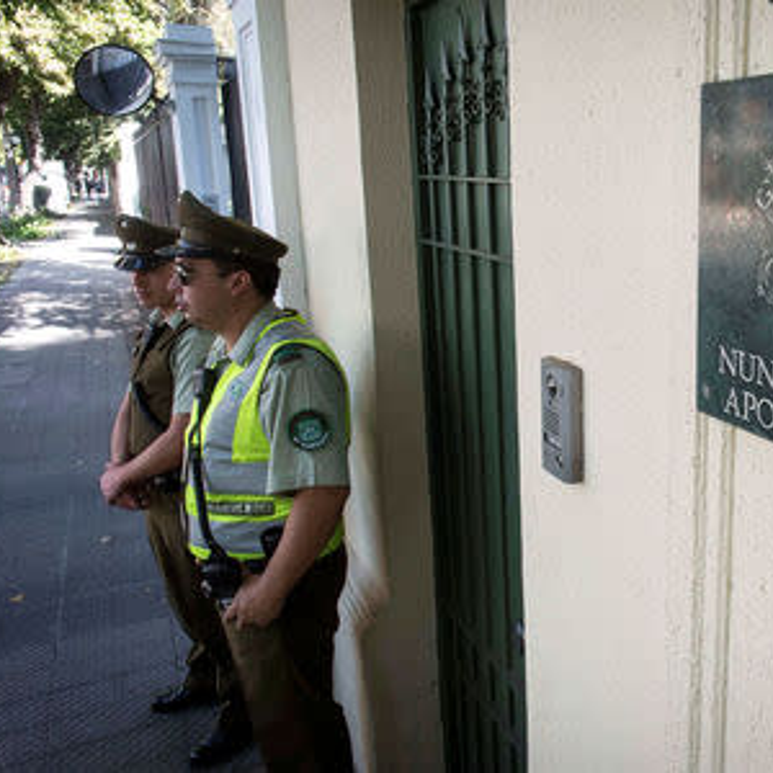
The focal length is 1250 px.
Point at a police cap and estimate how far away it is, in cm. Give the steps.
Location: (222, 235)
Edges: (179, 222), (282, 256)
Size in the image = sqrt((282 - 179)^2 + (256 - 222)^2) = 108 px
Actual size: about 24.7 cm
Distance from the camera = focal length * actual size / size in the image = 1250 * 24.7 / 108 = 285.9 cm
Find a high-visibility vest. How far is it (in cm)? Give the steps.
Location: (246, 449)
Edges: (225, 550), (284, 313)
Size in the image = sqrt((284 - 225)^2 + (550 - 313)^2) = 244 px
Actual size: about 54.5 cm
Distance from the camera = focal length * actual size / size in the image = 1250 * 54.5 / 244 = 279.2 cm
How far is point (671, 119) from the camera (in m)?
1.767
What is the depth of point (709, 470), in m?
1.778
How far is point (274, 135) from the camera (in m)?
3.366
